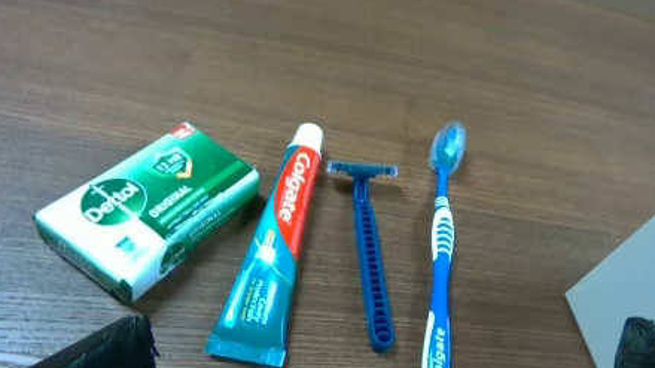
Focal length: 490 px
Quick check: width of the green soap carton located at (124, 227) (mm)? Somewhere near 54 millimeters.
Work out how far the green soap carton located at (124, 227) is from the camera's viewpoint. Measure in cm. Roughly 21.3 centimeters from the viewpoint.
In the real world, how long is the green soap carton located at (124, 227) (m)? 0.086 meters end to end.
